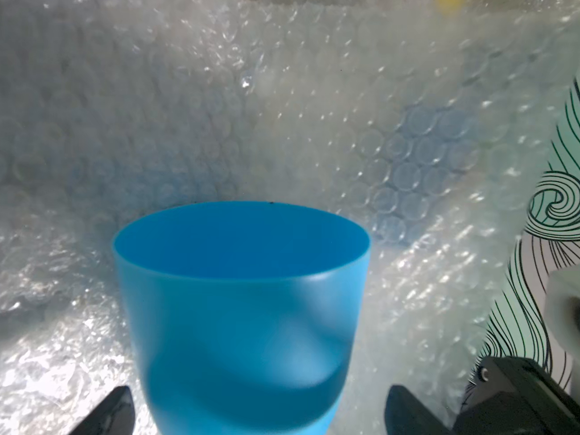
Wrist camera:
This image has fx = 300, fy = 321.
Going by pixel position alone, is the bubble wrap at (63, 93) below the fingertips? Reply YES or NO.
NO
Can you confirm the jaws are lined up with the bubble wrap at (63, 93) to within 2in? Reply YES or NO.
NO
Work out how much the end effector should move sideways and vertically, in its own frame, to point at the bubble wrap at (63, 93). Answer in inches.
2.5in left and 3.1in up
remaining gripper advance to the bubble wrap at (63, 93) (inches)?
1.7in
